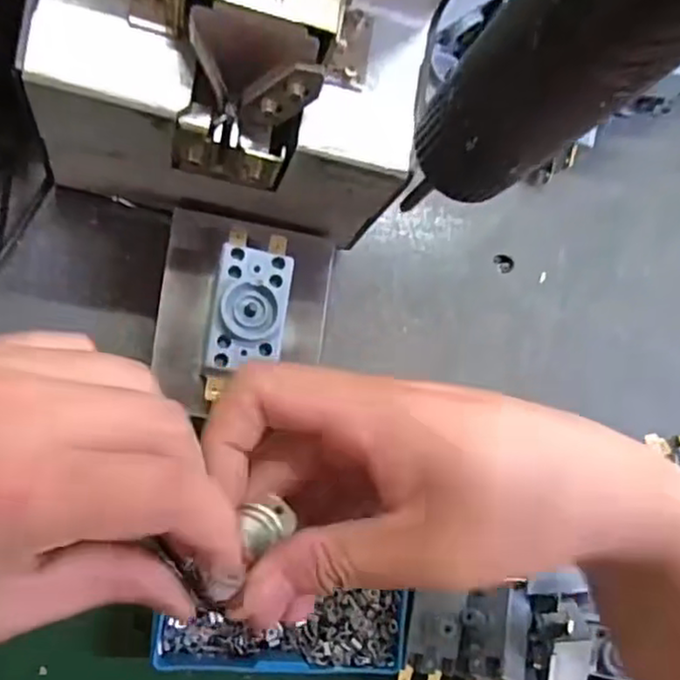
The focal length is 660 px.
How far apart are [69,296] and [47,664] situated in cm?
16.2

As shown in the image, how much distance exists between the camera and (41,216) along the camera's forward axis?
27.4 centimetres

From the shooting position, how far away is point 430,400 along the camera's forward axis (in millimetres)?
186

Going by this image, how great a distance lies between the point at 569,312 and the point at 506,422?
0.171m

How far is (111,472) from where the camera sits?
0.484 feet

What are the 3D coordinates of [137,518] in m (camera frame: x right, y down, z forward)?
(-0.047, 0.041, 0.144)

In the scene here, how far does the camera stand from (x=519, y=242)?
1.103ft

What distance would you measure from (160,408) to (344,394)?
0.050 meters

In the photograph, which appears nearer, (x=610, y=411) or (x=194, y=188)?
(x=194, y=188)

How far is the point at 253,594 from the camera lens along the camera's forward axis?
0.181m

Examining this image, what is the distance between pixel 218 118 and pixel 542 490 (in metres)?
0.152

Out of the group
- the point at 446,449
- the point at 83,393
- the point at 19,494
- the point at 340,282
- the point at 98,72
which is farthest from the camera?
the point at 340,282

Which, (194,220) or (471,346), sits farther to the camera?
(471,346)

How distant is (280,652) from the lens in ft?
0.938

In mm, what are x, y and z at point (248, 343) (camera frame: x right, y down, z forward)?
(-35, 3, 246)

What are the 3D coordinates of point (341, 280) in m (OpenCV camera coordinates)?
(0.000, -0.024, 0.307)

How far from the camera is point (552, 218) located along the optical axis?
34.2 cm

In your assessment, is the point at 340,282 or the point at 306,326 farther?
the point at 340,282

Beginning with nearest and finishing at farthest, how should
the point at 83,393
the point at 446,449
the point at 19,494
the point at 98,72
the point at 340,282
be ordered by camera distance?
1. the point at 19,494
2. the point at 83,393
3. the point at 446,449
4. the point at 98,72
5. the point at 340,282

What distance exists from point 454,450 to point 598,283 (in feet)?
0.649

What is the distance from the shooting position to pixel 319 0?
0.682 feet

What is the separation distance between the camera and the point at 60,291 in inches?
10.69
